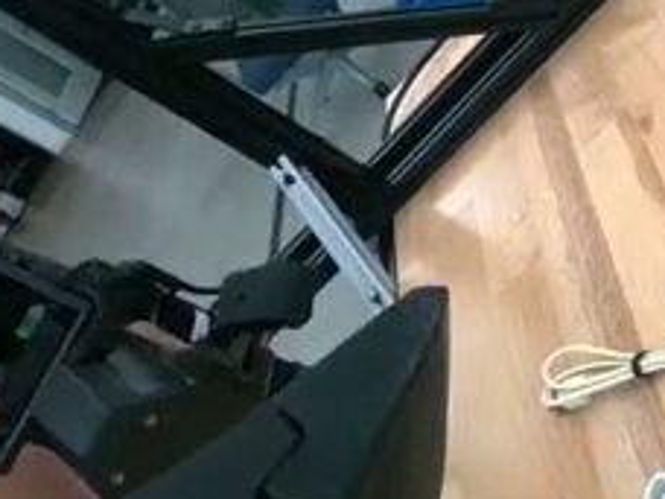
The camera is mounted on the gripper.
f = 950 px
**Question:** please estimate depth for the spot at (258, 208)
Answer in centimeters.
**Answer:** 349.8 cm

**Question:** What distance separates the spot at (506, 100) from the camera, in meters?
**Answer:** 0.725 m

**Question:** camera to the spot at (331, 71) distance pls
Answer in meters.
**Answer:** 3.676 m

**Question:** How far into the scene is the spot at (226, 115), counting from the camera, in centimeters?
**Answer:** 73.4 cm

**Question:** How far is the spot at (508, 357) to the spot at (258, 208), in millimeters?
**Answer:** 2965 mm

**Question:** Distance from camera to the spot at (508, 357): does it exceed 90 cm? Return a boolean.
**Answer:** False

